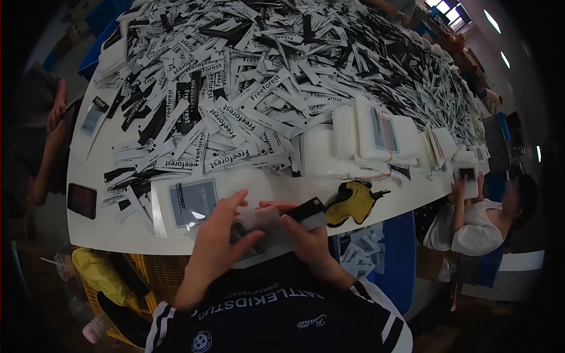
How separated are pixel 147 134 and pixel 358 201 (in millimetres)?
511

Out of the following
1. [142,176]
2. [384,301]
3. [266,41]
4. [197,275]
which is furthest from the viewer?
[266,41]

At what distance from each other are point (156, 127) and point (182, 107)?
75 mm

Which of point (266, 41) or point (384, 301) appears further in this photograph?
point (266, 41)

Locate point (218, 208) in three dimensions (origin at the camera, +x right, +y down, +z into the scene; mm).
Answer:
(-82, 43, 229)

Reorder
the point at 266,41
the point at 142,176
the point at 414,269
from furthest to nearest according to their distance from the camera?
the point at 414,269, the point at 266,41, the point at 142,176

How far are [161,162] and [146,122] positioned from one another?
114mm

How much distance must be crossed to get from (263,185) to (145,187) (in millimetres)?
265

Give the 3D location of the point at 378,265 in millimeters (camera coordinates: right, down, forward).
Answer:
(535, 486, 782)

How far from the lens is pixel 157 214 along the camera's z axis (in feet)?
1.030

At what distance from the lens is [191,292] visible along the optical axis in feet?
0.701

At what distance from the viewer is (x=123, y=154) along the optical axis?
0.315m

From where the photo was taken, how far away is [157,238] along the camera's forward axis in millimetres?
312

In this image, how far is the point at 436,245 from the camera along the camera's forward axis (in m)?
0.592

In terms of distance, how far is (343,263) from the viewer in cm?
75.2

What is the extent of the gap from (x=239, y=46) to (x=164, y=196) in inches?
15.38

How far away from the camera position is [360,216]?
40.2 centimetres

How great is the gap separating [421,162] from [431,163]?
0.101 ft

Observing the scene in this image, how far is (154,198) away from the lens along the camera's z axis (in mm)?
316

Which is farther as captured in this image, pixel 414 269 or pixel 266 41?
pixel 414 269

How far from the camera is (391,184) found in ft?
1.507

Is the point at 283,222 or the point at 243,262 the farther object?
the point at 243,262

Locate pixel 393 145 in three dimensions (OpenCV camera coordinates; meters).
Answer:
(0.247, -0.065, 0.333)
